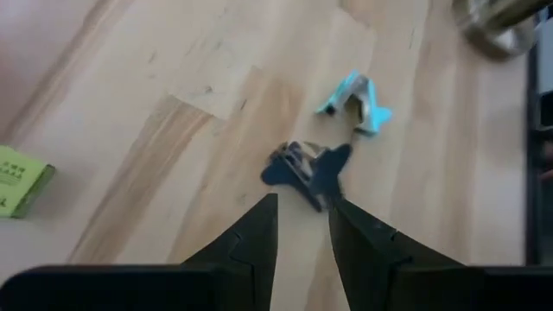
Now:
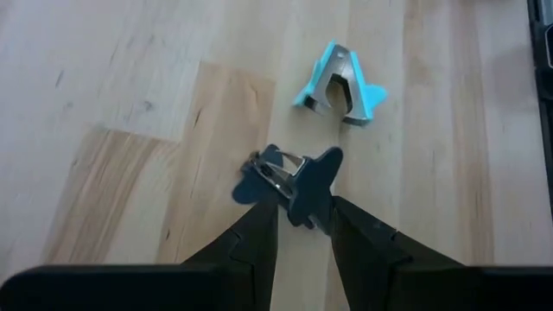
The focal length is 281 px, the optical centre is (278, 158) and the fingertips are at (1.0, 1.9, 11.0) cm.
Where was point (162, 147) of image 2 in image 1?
[213, 121]
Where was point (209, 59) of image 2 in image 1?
[259, 65]
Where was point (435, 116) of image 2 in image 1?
[431, 147]
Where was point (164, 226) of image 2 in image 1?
[202, 181]
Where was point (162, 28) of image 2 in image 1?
[230, 37]
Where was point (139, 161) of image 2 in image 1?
[194, 126]
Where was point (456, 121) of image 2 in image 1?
[449, 156]
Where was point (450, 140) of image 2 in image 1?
[441, 168]
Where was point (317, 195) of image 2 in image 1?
[328, 180]
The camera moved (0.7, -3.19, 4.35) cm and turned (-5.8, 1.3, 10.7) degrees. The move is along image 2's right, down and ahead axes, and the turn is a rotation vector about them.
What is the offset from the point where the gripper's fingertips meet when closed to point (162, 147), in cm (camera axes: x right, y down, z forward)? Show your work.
In image 1: (213, 121)
Lens distortion: small
Corrected for the turn = (213, 121) rotated by (5.8, -1.3, -10.7) degrees = (197, 105)
Disparity in y = 105 - 147 = -42 px
Pixels from centre = 105 - 158 = -53 px
Depth = (focal length * move down - pixels from centre * move ahead) / disparity = (281 * (-3.19) - (-53) * 4.35) / (-42) = (-896.39 - (-230.55)) / (-42) = -665.84 / (-42) = 15.9 cm
Right of the camera = (x - centre x) * depth / focal length = (162 - 278) * 15.9 / 281 = -6.6 cm
Down from the camera = (y - centre y) * depth / focal length = (147 - 158) * 15.9 / 281 = -0.6 cm
From the fingertips = (right, down, depth) - fingertips = (-6.6, -0.6, 15.9) - (1.0, 1.9, 11.0) = (-7.6, -2.5, 4.9) cm
Is that point where the fingertips would close? no
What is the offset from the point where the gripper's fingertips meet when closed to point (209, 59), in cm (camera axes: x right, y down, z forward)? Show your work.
In image 1: (259, 65)
Lens distortion: small
Corrected for the turn = (259, 65) rotated by (5.8, -1.3, -10.7) degrees = (231, 38)
Disparity in x = 231 - 209 = 22 px
Pixels from centre = 231 - 278 = -47 px
Depth = (focal length * move right - pixels from centre * move ahead) / disparity = (281 * 0.7 - (-47) * 4.35) / 22 = (196.7 - (-204.45)) / 22 = 401.15 / 22 = 18.2 cm
Right of the camera = (x - centre x) * depth / focal length = (209 - 278) * 18.2 / 281 = -4.5 cm
Down from the camera = (y - centre y) * depth / focal length = (59 - 158) * 18.2 / 281 = -6.4 cm
From the fingertips = (right, down, depth) - fingertips = (-4.5, -6.4, 18.2) - (1.0, 1.9, 11.0) = (-5.5, -8.3, 7.2) cm
Is that point where the fingertips would close? no
